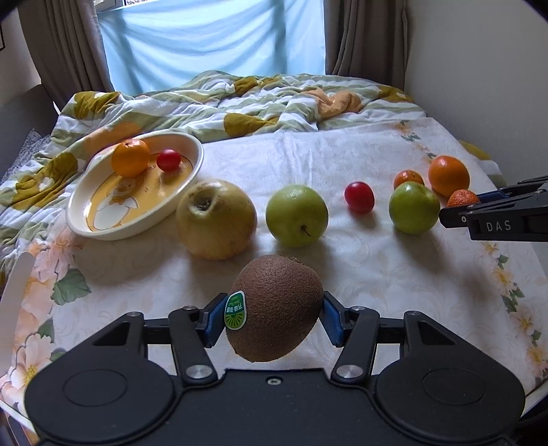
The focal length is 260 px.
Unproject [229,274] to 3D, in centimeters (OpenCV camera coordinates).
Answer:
(-3.8, 3.0, 21.4)

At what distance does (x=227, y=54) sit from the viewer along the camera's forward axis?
1.149 metres

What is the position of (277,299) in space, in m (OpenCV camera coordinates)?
(0.002, 0.028, 0.118)

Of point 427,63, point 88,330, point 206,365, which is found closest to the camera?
point 206,365

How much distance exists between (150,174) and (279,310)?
0.925 feet

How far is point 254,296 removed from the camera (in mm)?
120

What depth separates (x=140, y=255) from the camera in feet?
0.762

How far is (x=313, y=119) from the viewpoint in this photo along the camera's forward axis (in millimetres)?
722

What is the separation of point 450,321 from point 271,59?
151.8cm

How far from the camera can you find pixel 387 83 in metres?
1.157

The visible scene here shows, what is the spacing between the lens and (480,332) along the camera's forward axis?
157mm

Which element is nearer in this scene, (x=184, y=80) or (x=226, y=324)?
(x=226, y=324)

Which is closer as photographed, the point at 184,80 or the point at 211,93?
the point at 211,93

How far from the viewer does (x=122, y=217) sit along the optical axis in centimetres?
26.1

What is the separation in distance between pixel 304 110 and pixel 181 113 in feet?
1.439

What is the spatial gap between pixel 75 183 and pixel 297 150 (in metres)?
0.815

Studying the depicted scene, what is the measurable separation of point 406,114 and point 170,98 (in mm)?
866

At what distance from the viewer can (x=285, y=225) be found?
0.203 m

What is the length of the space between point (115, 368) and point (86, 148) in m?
0.967

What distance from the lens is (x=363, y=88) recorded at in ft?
2.881

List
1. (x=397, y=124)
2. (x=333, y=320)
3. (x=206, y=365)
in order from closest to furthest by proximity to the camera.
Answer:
(x=206, y=365) < (x=333, y=320) < (x=397, y=124)

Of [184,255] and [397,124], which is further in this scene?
[397,124]

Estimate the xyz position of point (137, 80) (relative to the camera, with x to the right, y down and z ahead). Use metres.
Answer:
(-0.827, -0.970, 1.167)
